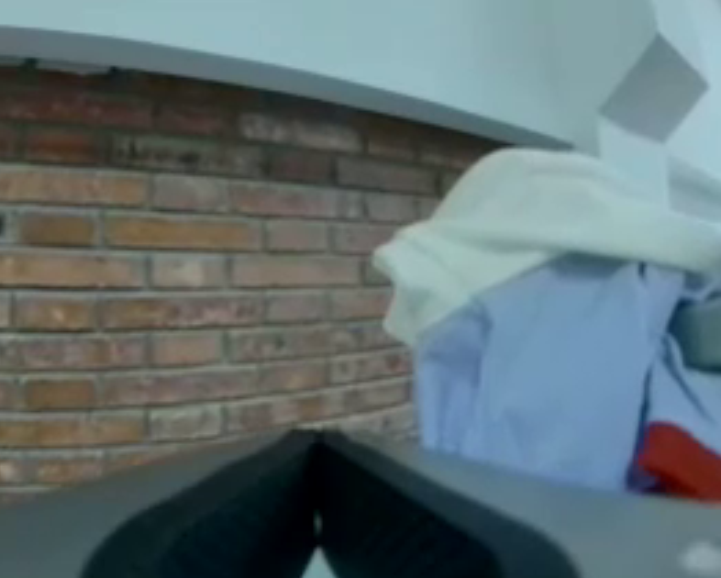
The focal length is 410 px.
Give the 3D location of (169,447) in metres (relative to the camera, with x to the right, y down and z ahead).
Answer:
(-0.287, 0.252, 0.590)

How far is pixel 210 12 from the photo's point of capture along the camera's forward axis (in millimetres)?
419

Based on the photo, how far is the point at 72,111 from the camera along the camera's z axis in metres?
0.459

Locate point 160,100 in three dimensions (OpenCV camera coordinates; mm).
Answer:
(-290, -273, 523)

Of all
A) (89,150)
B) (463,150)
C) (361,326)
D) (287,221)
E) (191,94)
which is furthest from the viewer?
(463,150)

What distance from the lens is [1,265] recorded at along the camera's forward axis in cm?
43.7

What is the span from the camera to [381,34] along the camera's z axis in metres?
0.555

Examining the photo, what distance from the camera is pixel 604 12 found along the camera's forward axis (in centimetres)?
73.2

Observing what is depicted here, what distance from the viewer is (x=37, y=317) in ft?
1.545

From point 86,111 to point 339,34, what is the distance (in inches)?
14.92

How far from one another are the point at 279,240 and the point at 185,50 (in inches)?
12.65

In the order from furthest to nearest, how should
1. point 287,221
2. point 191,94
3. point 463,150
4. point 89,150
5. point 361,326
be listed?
point 463,150, point 361,326, point 287,221, point 191,94, point 89,150

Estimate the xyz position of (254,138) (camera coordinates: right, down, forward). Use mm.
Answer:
(-165, -235, 609)

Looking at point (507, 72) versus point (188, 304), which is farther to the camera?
point (507, 72)

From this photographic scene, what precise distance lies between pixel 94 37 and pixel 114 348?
416mm

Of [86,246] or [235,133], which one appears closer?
[86,246]

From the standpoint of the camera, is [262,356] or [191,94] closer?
[191,94]

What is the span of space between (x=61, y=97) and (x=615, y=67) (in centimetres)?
103.0

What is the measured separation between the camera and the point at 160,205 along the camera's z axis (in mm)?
546

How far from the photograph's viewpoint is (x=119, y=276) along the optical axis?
1.729 feet

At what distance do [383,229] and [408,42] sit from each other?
32.8cm

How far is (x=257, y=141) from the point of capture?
61.3 centimetres

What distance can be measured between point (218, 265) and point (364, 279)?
0.264m
